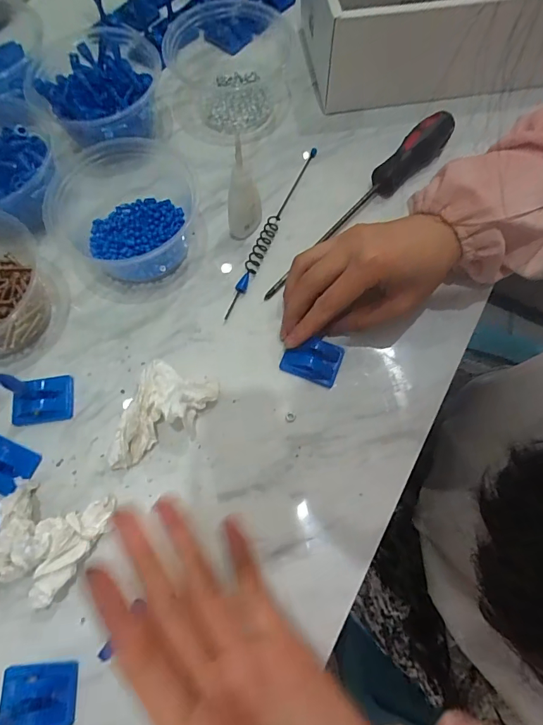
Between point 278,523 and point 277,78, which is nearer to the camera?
point 278,523

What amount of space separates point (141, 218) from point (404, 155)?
237mm

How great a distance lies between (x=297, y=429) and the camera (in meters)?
0.316

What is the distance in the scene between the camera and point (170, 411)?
285 mm

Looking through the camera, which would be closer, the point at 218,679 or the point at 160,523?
the point at 218,679

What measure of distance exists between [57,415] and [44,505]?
0.064m

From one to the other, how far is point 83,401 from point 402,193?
1.088 feet

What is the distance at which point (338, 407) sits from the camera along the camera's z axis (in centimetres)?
32.1

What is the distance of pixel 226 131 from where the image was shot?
1.347 feet

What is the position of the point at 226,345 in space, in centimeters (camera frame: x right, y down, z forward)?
(-3.6, -1.4, 33.9)

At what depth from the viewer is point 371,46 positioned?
35.1 centimetres

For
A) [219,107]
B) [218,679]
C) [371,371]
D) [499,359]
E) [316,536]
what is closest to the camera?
[218,679]

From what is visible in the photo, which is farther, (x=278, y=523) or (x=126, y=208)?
(x=126, y=208)

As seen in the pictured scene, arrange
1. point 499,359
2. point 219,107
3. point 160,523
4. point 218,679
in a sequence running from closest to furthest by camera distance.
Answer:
point 218,679, point 160,523, point 219,107, point 499,359

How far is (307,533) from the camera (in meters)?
0.292

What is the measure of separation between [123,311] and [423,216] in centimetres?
25.0

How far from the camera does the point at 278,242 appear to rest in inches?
14.38

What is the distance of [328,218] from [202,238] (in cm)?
11.2

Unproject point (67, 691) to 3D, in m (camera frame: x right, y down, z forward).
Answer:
(-0.125, 0.201, 0.257)

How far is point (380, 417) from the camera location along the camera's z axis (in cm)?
31.7

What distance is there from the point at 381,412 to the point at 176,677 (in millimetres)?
213

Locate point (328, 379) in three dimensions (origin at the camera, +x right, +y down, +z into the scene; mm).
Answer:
(44, 13, 326)

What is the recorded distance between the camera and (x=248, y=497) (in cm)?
30.0
